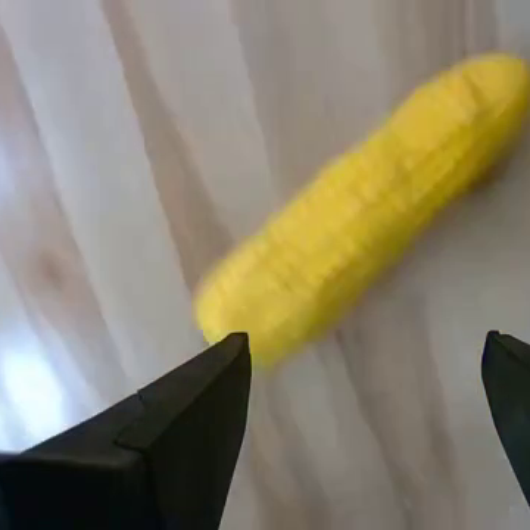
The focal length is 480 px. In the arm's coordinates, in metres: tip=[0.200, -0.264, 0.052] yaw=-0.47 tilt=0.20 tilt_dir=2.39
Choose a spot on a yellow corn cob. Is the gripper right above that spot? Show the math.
Yellow corn cob: at (289, 280)
Where the gripper would land: (387, 276)
Gap right in the picture ≈ -0.026 m
Gap up in the picture ≈ 0.007 m
Picture right, in the arm's axes = (cos(yaw), sin(yaw)) = (cos(-0.47), sin(-0.47)) = (0.892, -0.453)
Picture up, in the arm's axes = (-sin(yaw), cos(yaw)) = (0.453, 0.892)
Move = gap right * picture right + gap up * picture up = -0.026 * (0.892, -0.453) + 0.007 * (0.453, 0.892) = (-0.020, 0.018) m
Target = tip + move = (0.200, -0.264) + (-0.020, 0.018) = (0.180, -0.246) m
Length of the move = sqrt((-0.020)^2 + 0.018^2) = 0.027 m
Lined up (within 0.02 m)? 0.027 >= 0.02, so no
